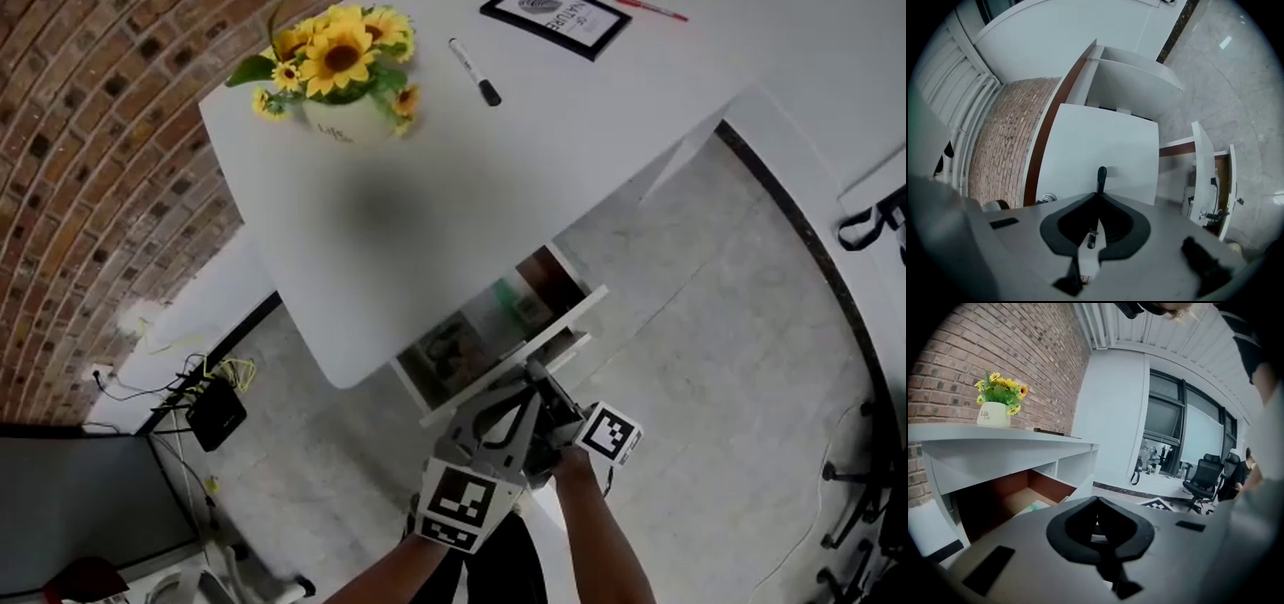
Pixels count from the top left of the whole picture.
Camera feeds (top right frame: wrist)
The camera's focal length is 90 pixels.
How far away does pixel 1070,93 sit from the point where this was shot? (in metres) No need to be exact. Approximately 0.33 metres.
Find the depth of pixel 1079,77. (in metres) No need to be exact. Maybe 0.36 metres.
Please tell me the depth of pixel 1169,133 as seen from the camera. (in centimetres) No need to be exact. The depth is 61 centimetres.
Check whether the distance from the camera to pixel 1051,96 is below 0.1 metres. nope
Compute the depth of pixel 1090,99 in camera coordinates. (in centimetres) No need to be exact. About 75 centimetres from the camera.
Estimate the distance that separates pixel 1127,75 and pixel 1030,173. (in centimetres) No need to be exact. Looks like 73 centimetres.
